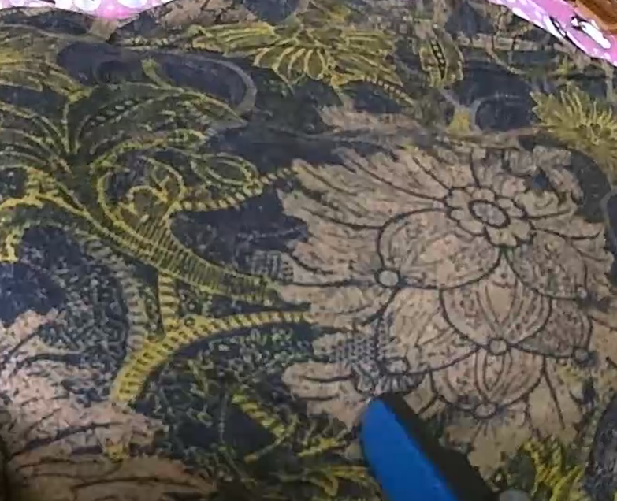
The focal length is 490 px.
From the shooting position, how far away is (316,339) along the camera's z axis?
0.119 metres

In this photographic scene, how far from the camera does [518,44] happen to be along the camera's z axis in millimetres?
274

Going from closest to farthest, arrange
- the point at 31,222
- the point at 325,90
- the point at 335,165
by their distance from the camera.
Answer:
the point at 31,222 < the point at 335,165 < the point at 325,90

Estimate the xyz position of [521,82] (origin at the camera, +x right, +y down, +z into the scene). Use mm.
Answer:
(134, -97, 259)

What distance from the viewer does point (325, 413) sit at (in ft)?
0.350

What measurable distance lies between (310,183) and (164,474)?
0.328ft

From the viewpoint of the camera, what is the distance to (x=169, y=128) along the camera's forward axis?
0.512 ft

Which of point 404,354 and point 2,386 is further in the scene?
point 404,354

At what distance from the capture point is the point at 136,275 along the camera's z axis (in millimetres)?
112

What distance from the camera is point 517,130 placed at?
0.228 metres

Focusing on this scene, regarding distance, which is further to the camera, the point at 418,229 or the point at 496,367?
the point at 418,229

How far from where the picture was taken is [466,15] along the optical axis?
0.272m

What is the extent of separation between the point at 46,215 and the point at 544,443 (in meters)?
0.144

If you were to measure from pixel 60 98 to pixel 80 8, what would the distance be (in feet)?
0.363

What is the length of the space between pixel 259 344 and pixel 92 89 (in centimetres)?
11.2

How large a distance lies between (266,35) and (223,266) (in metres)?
0.144

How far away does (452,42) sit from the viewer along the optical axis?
257mm

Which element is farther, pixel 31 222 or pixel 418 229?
pixel 418 229

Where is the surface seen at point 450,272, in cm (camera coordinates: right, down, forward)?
(4.4, 0.6, 14.3)

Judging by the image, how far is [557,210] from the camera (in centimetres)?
17.9

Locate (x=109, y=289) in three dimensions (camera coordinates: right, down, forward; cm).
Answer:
(-4.6, 0.9, 10.6)

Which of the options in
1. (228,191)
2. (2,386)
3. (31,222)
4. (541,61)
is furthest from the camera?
(541,61)

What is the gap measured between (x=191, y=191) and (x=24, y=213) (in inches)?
1.94
